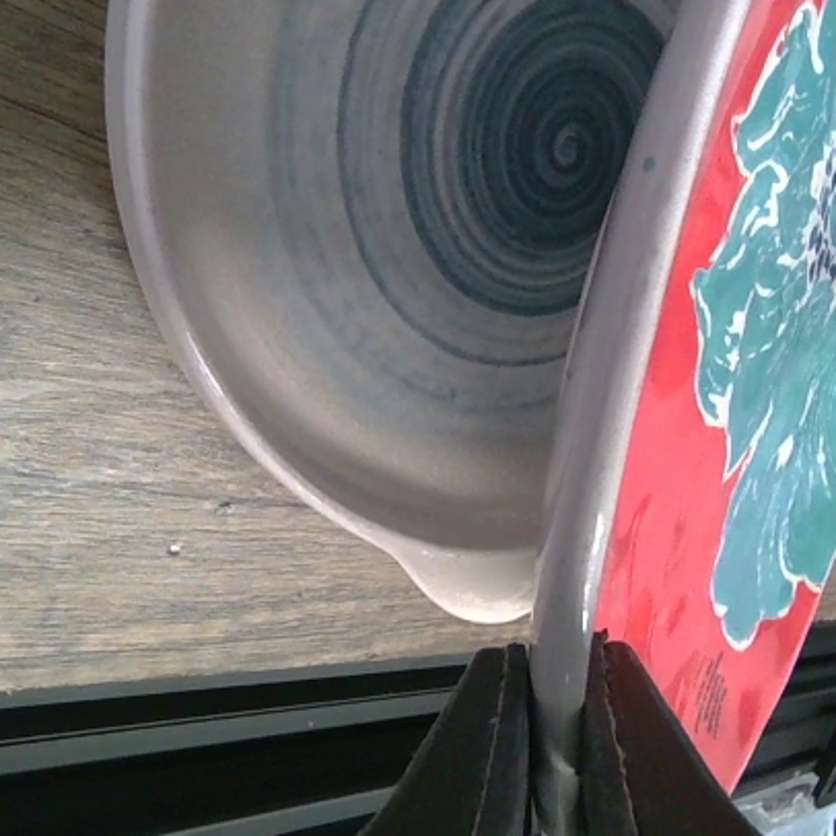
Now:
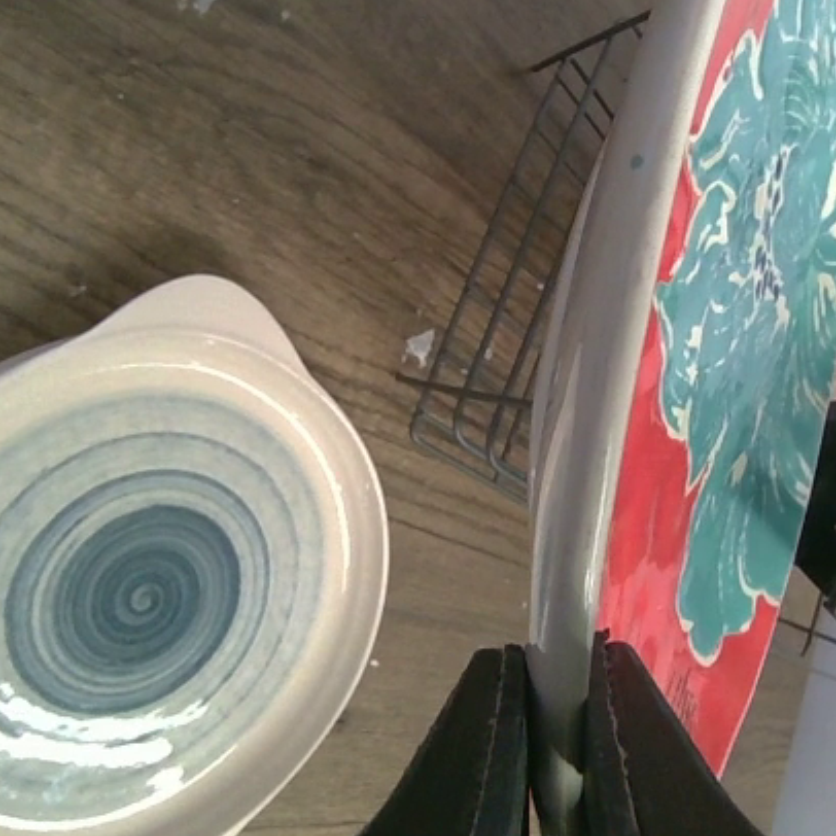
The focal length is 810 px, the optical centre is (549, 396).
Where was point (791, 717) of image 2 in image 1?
out of view
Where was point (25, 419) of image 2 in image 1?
out of view
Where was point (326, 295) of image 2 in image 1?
out of view
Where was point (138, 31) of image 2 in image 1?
out of view
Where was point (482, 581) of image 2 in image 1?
out of view
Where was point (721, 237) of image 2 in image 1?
moved
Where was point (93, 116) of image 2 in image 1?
out of view
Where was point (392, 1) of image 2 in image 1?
out of view
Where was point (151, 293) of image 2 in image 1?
out of view
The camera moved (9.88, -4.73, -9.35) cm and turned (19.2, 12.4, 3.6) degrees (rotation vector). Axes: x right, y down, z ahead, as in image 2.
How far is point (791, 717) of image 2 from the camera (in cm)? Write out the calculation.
Same point in image 1: out of view, so can't triangulate
Estimated depth ≈ 78.6 cm
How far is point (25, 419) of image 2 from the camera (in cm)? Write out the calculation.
Same point in image 1: out of view, so can't triangulate
Estimated depth ≈ 23.8 cm
